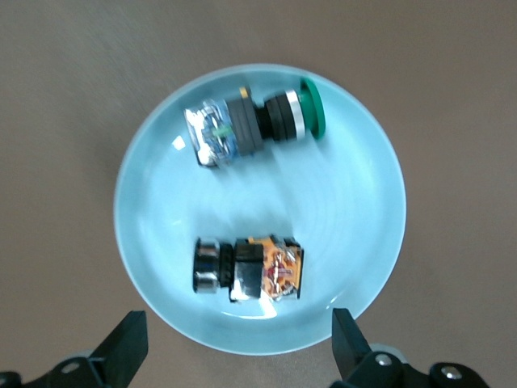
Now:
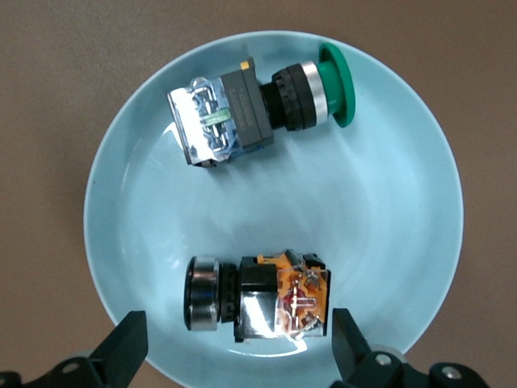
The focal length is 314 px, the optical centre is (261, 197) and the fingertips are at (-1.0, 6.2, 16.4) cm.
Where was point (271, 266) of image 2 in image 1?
[259, 245]
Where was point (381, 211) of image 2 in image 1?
[346, 204]
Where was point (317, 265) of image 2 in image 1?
[294, 245]
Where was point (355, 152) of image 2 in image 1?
[326, 159]
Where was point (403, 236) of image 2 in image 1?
[362, 225]
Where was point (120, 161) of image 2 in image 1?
[143, 161]
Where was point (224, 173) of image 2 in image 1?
[225, 173]
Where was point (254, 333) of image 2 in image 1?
[245, 295]
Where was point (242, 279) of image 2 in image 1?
[237, 254]
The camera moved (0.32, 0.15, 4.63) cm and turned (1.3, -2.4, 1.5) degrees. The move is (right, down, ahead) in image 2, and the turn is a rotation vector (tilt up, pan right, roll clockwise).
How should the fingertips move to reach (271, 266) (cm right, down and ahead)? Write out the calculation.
Match in image 1: (259, 245)
Lens distortion: small
With the camera's turn undone = (259, 245) rotated by (-1.3, 2.4, -1.5) degrees = (274, 252)
Disparity in y = 252 − 266 = -14 px
Pixels from centre = 252 − 197 = 55 px
Depth = (focal length × move down − pixels from centre × move ahead) / disparity = (314 × 0.15 − 55 × 4.63) / (-14) = (47.1 − 254.65) / (-14) = -207.55 / (-14) = 14.8 cm
Right of the camera = (x − centre x) × depth / focal length = (271 − 261) × 14.8 / 314 = 0.5 cm
Down from the camera = (y − centre y) × depth / focal length = (266 − 197) × 14.8 / 314 = 3.3 cm
From the fingertips = (right, down, depth) − fingertips = (0.5, 3.3, 14.8) − (-1.0, 6.2, 16.4) = (1.5, -2.9, -1.6) cm
Between the fingers? no
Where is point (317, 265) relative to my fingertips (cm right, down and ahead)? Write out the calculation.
Match in image 1: (294, 245)
Lens distortion: small
With the camera's turn undone = (294, 245) rotated by (-1.3, 2.4, -1.5) degrees = (309, 252)
Disparity in y = 252 − 265 = -13 px
Pixels from centre = 252 − 197 = 55 px
Depth = (focal length × move down − pixels from centre × move ahead) / disparity = (314 × 0.15 − 55 × 4.63) / (-13) = (47.1 − 254.65) / (-13) = -207.55 / (-13) = 16.0 cm
Right of the camera = (x − centre x) × depth / focal length = (317 − 261) × 16.0 / 314 = 2.9 cm
Down from the camera = (y − centre y) × depth / focal length = (265 − 197) × 16.0 / 314 = 3.5 cm
From the fingertips = (right, down, depth) − fingertips = (2.9, 3.5, 16.0) − (-1.0, 6.2, 16.4) = (3.9, -2.7, -0.4) cm
Between the fingers? no
